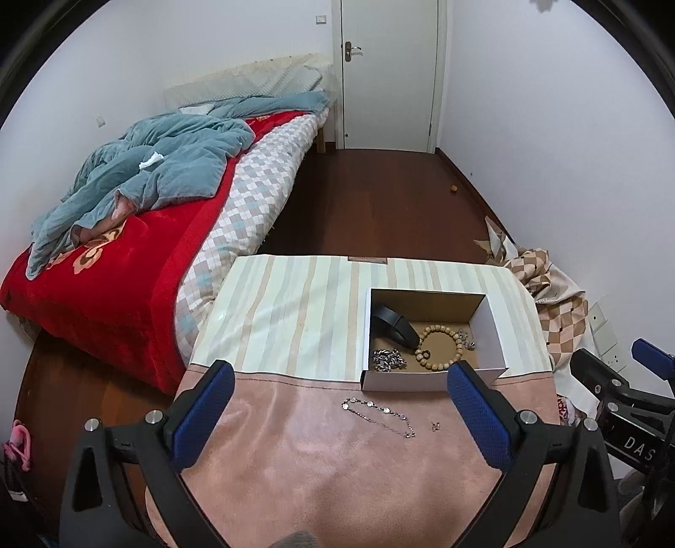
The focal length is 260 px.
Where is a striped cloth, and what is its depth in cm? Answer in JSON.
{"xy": [291, 316], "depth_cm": 39.1}
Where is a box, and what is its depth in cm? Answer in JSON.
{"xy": [458, 311], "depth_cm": 35.6}
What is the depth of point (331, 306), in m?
0.403
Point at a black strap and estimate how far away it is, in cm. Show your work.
Location: (387, 324)
Edges: (371, 316), (418, 335)
Size in pixels = √((418 − 371)² + (335 − 316)²) = 51 px
Real size ≈ 6.9 cm
Depth = focal length × real size / size in pixels = 260 × 6.9 / 51 = 35.2 cm
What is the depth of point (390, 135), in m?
1.988
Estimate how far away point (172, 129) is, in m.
0.723
